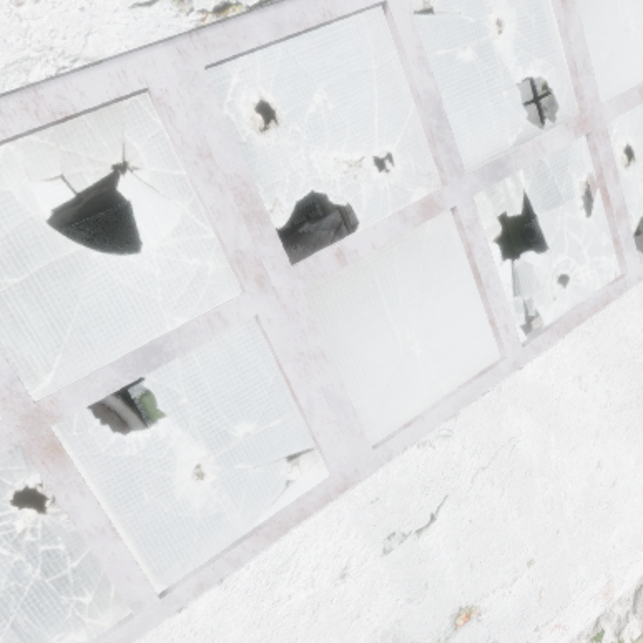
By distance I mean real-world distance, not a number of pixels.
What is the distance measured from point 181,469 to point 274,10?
7.80 meters

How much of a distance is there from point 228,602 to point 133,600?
50 centimetres

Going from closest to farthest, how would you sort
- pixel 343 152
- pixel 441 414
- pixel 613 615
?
1. pixel 441 414
2. pixel 613 615
3. pixel 343 152

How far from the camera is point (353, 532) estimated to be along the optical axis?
10.0ft

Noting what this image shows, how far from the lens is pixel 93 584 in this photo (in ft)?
22.7

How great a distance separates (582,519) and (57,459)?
3.69 metres

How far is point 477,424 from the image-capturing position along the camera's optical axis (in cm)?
351

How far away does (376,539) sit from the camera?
123 inches

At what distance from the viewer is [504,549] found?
363 centimetres

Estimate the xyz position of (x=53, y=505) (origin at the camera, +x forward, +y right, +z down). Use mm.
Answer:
(7990, -4357, 2993)

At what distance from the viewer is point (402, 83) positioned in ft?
11.1

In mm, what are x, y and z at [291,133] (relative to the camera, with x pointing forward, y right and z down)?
(23053, -1354, -7580)

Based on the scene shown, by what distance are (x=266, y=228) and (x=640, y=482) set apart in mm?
3624

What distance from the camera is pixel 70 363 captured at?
39.2 ft

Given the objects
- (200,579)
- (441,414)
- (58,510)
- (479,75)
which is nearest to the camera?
(200,579)

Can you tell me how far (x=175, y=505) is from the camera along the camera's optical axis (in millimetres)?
10020

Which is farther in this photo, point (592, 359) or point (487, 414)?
point (592, 359)

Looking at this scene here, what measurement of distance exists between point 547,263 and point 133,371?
1377 cm

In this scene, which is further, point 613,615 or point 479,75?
point 479,75

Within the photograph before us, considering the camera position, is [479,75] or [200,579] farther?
[479,75]

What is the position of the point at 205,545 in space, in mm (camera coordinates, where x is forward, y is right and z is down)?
(8146, -1904, 3662)

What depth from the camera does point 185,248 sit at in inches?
819

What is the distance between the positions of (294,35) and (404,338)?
8.77m
